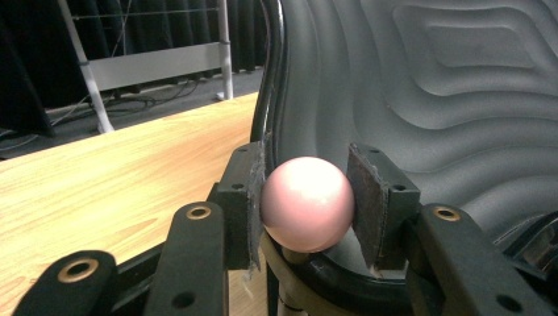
Edge to edge, the pink ball spans 3.2 centimeters.
The camera is separated from the pink ball by 8.7 centimeters.
